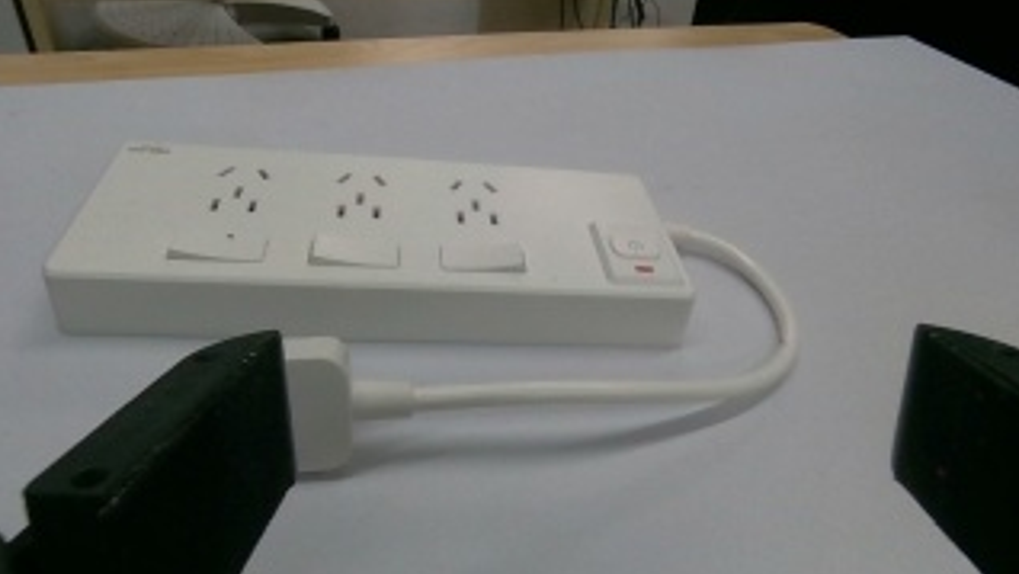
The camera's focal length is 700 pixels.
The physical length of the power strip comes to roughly 20.9cm.
